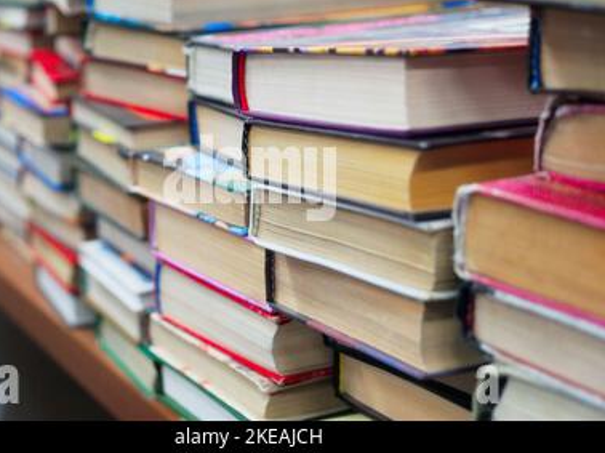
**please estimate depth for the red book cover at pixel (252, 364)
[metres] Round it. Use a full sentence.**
The camera sees the red book cover at pixel (252, 364) at a depth of 0.75 metres.

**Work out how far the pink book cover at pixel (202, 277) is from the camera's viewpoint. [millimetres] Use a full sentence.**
The pink book cover at pixel (202, 277) sits 770 millimetres from the camera.

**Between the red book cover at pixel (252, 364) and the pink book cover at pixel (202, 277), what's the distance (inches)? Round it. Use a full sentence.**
As the crow flies, the red book cover at pixel (252, 364) to the pink book cover at pixel (202, 277) is 2 inches.

